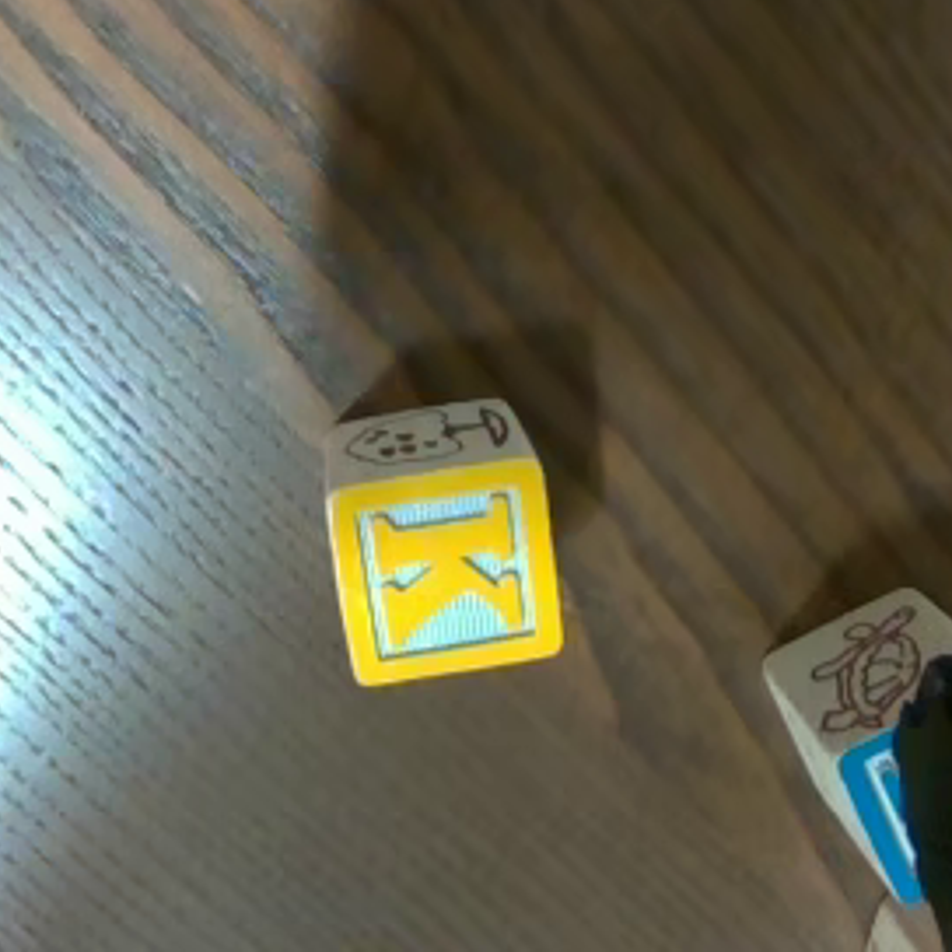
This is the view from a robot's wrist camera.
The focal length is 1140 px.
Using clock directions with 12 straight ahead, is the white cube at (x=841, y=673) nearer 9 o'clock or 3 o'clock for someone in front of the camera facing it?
9 o'clock

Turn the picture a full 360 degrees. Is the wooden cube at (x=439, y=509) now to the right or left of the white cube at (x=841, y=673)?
left

